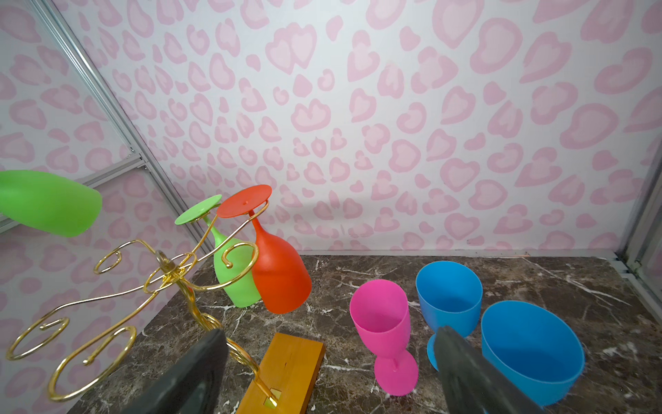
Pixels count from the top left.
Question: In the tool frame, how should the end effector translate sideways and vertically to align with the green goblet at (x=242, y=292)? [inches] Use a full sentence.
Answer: The sideways and vertical offset from the gripper's axis to the green goblet at (x=242, y=292) is 5.3 inches to the left and 7.6 inches down.

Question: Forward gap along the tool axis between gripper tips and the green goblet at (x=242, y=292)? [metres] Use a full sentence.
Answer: The approach depth from the fingertips to the green goblet at (x=242, y=292) is about 0.215 metres.

